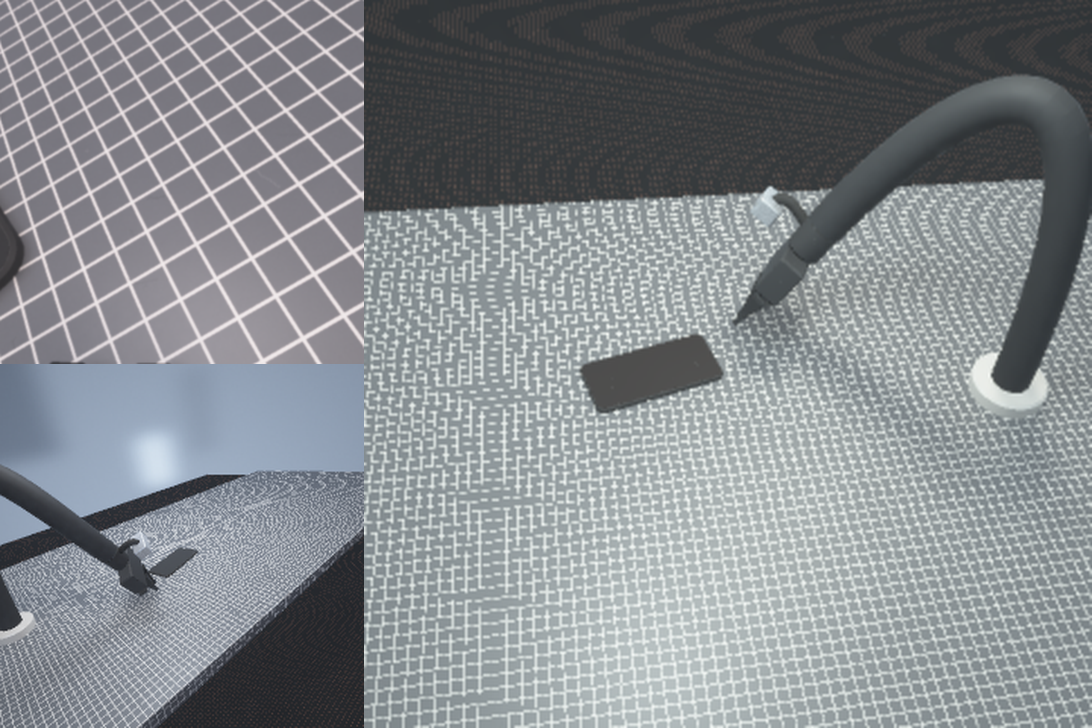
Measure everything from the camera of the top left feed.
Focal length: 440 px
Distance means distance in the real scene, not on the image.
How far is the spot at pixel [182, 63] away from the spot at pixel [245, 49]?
1.0 inches
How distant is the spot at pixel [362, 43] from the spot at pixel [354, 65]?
0.4 inches
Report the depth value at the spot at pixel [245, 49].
6.6 inches
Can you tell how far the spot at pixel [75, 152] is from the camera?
6.6 inches
